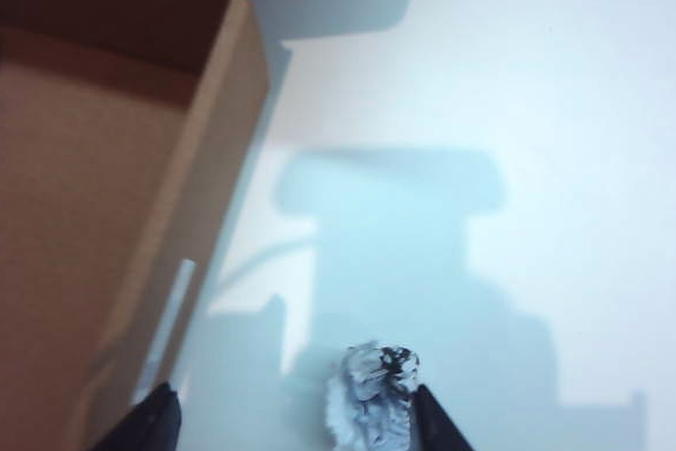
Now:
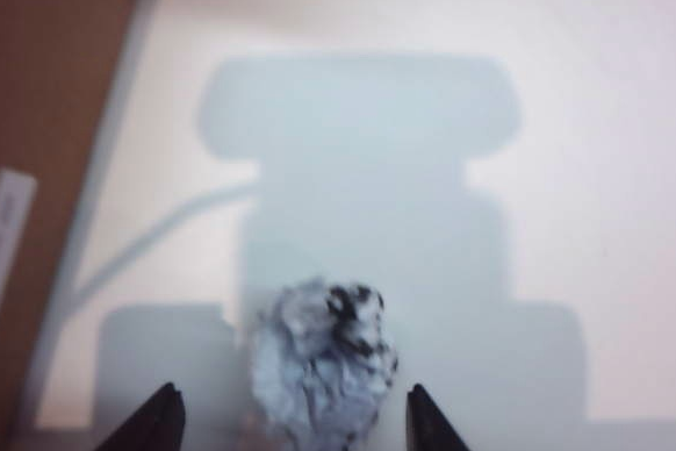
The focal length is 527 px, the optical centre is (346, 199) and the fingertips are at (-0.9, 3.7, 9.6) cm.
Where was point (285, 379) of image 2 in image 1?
[347, 415]
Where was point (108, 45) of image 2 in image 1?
[234, 168]
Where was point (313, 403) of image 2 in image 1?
[367, 434]
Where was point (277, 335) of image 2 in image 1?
[343, 382]
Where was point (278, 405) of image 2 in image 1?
[343, 433]
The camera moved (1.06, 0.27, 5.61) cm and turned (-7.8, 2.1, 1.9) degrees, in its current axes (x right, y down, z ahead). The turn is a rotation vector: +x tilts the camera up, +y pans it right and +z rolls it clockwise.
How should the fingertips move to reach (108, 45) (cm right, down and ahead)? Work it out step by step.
Match in image 1: (234, 168)
Lens distortion: small
Corrected for the turn = (234, 168) rotated by (7.8, -2.1, -1.9) degrees = (209, 99)
Parallax in x = 209 - 108 = 101 px
Pixels from centre = 209 - 346 = -137 px
Depth = (focal length * move right - pixels from centre * move ahead) / parallax = (527 * 1.06 - (-137) * 5.61) / 101 = (558.62 - (-768.57)) / 101 = 1327.19 / 101 = 13.1 cm
Right of the camera = (x - centre x) * depth / focal length = (108 - 346) * 13.1 / 527 = -5.9 cm
Down from the camera = (y - centre y) * depth / focal length = (45 - 199) * 13.1 / 527 = -3.8 cm
From the fingertips = (right, down, depth) - fingertips = (-5.9, -3.8, 13.1) - (-0.9, 3.7, 9.6) = (-5.0, -7.5, 3.5) cm
If I closed now, would that point be between the fingertips? no
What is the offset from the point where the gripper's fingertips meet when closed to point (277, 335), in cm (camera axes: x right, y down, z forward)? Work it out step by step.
Match in image 1: (343, 382)
Lens distortion: small
Corrected for the turn = (343, 382) rotated by (7.8, -2.1, -1.9) degrees = (329, 305)
Parallax in x = 329 - 277 = 52 px
Pixels from centre = 329 - 346 = -17 px
Depth = (focal length * move right - pixels from centre * move ahead) / parallax = (527 * 1.06 - (-17) * 5.61) / 52 = (558.62 - (-95.37)) / 52 = 653.99 / 52 = 12.6 cm
Right of the camera = (x - centre x) * depth / focal length = (277 - 346) * 12.6 / 527 = -1.6 cm
Down from the camera = (y - centre y) * depth / focal length = (335 - 199) * 12.6 / 527 = 3.3 cm
From the fingertips = (right, down, depth) - fingertips = (-1.6, 3.3, 12.6) - (-0.9, 3.7, 9.6) = (-0.7, -0.4, 3.0) cm
If I closed now, would that point be between the fingertips? no
